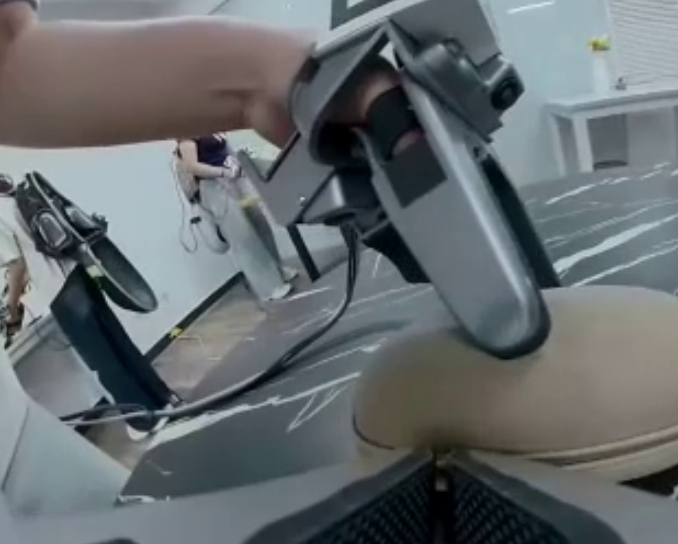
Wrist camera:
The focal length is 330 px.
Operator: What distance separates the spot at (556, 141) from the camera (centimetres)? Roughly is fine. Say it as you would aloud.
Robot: one hundred ninety-two centimetres
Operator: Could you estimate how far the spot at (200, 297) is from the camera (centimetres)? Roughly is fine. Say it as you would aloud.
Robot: three hundred nineteen centimetres
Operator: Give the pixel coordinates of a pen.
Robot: no pen in this image
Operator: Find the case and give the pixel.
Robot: (602, 367)
